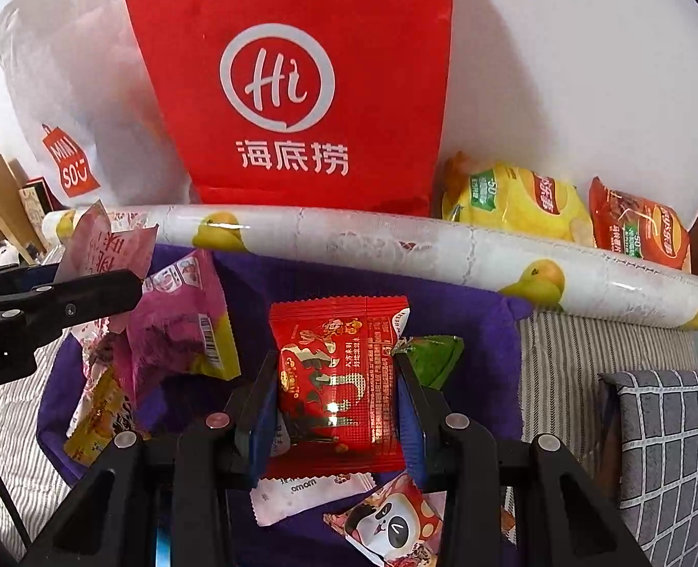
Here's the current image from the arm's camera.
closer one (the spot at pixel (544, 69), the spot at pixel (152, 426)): The spot at pixel (152, 426)
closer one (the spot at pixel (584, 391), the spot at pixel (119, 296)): The spot at pixel (119, 296)
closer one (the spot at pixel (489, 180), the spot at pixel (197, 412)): The spot at pixel (197, 412)
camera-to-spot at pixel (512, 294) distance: 206 millimetres
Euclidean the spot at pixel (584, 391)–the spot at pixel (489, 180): 204 millimetres
